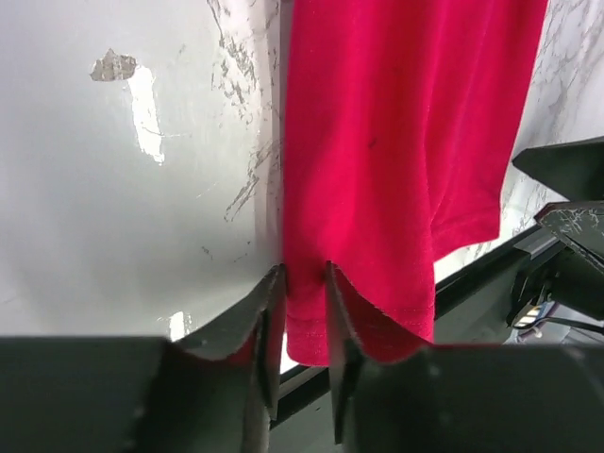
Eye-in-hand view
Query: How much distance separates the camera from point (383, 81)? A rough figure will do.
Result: 0.14 m.
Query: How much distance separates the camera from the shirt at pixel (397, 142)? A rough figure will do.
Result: 0.15 m.
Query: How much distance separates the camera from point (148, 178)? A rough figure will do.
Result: 0.11 m.
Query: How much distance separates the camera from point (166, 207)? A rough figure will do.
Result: 0.11 m.
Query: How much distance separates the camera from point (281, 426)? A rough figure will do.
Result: 0.20 m.
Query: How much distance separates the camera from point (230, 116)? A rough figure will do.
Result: 0.12 m.
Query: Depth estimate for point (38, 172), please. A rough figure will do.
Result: 0.09 m.
